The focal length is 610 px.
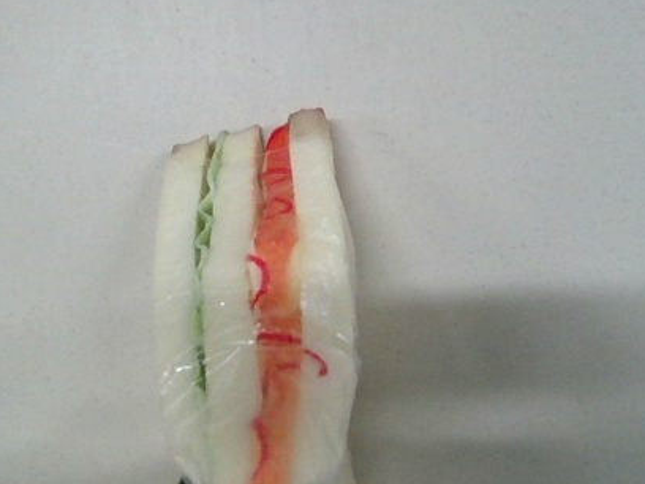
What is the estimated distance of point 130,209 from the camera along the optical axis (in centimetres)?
20.2

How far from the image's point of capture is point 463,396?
0.20 metres

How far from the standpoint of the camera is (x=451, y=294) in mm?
199

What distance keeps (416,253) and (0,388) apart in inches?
5.90

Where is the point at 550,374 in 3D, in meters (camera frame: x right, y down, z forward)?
(0.074, 0.043, 0.200)

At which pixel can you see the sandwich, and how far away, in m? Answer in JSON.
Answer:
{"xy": [255, 356], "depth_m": 0.137}

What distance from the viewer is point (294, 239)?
15.7 cm

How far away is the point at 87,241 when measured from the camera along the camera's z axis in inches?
7.98

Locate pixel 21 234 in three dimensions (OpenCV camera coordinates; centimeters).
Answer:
(-10.2, -0.2, 20.3)

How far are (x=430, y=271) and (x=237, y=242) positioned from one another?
0.07 meters

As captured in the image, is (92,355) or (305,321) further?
(92,355)

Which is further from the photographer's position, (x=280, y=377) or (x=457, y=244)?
(x=457, y=244)

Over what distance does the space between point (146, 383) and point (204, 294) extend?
73mm

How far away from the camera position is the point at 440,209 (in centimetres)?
19.8

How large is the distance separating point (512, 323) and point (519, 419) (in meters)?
0.03

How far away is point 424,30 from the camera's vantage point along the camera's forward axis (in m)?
0.20

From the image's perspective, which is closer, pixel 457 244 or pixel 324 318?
pixel 324 318

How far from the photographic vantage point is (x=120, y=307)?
0.668ft
